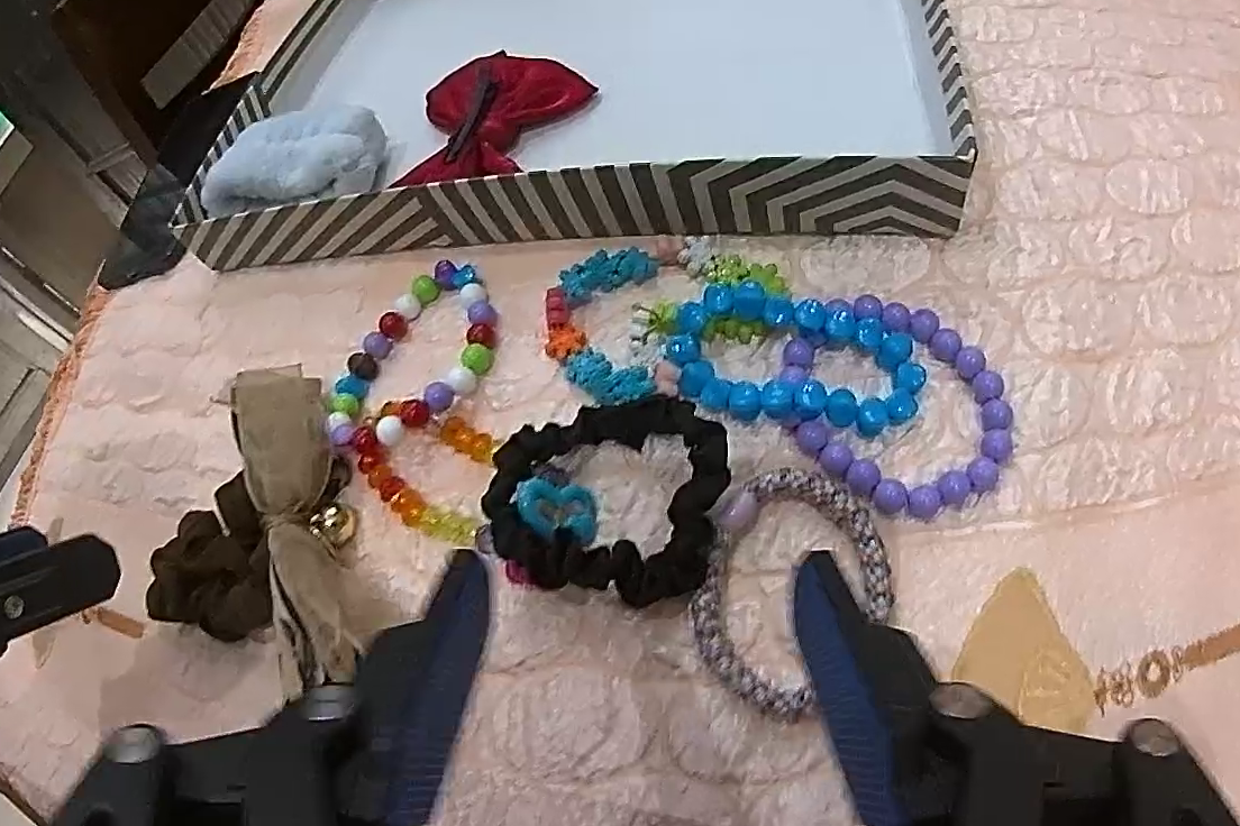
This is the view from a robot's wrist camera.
If the robot picked up the striped tray at column 708, row 194, which horizontal direction would it need to carry it to reach the red bow clip?
left

Hey, the place where the red bow clip at column 495, row 99 is: how would the black scrunchie at column 557, row 559 have to move to get there, in the camera's left/right, up/down and forward/back? (in cm)
3.7 to the left / 16.2 up / 9.3 forward

Is the width of the black scrunchie over 3 centimetres?
yep

